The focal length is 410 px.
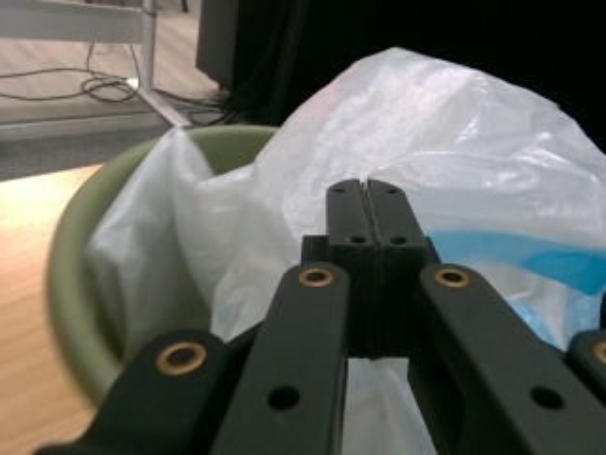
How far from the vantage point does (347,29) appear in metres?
1.476

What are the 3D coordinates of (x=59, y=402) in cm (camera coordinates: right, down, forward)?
(-16.6, 12.0, 29.4)

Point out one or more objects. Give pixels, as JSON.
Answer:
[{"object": "white film", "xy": [466, 171]}]

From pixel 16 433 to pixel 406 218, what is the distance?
0.302 m

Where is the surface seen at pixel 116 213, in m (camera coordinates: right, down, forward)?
(-0.074, -0.006, 0.169)

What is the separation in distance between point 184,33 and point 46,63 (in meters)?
1.161

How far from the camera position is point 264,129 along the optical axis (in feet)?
0.839

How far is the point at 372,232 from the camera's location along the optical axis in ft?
0.307

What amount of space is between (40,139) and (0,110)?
23.1 cm

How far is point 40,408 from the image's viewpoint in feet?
0.946

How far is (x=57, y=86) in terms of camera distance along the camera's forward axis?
1.878 meters

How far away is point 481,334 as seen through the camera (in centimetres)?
6.0

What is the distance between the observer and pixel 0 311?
336 mm

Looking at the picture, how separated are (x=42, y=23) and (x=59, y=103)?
304 mm

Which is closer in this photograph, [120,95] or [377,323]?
[377,323]

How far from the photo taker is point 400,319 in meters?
0.090

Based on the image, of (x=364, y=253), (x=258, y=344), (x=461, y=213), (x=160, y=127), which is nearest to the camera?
(x=258, y=344)

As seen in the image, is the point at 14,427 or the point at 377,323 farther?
the point at 14,427
